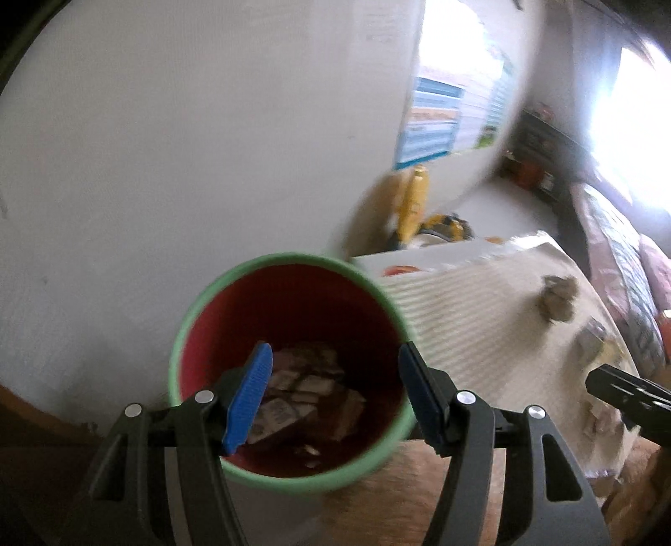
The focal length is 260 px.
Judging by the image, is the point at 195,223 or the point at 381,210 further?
the point at 381,210

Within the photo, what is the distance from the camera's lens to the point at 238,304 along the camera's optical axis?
295mm

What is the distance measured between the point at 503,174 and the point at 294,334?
244.5 cm

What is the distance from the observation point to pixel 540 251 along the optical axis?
1.354 feet

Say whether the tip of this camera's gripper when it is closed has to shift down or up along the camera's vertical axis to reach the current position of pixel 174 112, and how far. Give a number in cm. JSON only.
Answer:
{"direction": "up", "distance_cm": 24.0}

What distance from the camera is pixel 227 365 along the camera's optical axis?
31.1cm

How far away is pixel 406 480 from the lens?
4.96 inches

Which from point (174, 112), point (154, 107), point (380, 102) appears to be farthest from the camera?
point (380, 102)

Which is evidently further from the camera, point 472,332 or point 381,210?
point 381,210

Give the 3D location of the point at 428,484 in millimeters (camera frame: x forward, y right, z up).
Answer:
(119, 59, -127)

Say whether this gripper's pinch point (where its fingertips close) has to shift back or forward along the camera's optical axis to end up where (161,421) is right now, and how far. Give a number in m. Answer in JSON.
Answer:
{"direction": "back", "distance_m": 0.068}

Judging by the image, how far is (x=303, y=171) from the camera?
439mm

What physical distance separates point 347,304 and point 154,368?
1.479 ft

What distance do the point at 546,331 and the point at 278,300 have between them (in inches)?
15.49

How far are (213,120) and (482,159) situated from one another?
4.941ft

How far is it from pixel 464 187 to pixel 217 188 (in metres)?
1.346

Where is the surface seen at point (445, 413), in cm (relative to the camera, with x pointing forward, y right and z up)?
(6.5, 3.3, -3.9)

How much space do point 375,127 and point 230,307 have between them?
47.2 cm

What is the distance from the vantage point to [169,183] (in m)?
0.271

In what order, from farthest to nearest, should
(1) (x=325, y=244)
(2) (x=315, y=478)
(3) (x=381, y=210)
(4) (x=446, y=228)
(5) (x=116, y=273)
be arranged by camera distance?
(4) (x=446, y=228) → (3) (x=381, y=210) → (1) (x=325, y=244) → (5) (x=116, y=273) → (2) (x=315, y=478)

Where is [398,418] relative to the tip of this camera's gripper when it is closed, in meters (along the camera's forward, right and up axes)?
(0.046, 0.048, -0.069)

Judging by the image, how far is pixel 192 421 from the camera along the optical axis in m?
0.062

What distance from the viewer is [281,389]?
33.2 centimetres

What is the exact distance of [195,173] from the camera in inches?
11.51

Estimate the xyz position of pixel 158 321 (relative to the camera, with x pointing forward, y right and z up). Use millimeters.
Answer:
(384, -321, -70)

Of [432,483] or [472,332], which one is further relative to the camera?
[472,332]

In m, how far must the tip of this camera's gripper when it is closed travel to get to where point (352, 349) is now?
0.222
